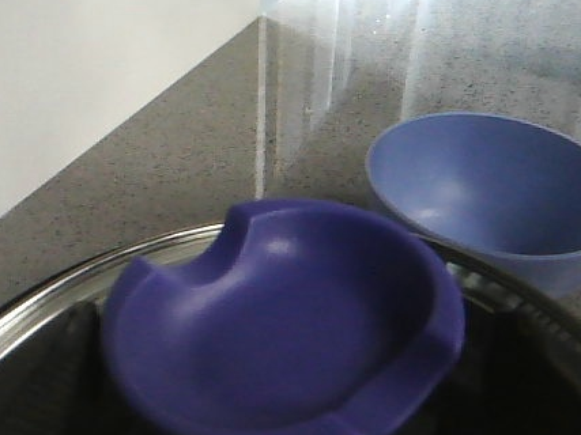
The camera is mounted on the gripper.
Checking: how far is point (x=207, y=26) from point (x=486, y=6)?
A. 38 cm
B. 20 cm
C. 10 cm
A. 38 cm
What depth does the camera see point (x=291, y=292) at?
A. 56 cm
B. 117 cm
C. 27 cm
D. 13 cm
D. 13 cm
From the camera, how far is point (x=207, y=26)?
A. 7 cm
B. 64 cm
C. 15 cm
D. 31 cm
B. 64 cm
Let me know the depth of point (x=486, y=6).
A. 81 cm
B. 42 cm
A. 81 cm
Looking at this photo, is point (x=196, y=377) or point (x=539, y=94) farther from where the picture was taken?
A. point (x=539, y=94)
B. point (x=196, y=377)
A. point (x=539, y=94)
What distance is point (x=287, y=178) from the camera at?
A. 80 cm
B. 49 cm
B. 49 cm
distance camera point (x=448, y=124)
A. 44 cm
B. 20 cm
A. 44 cm
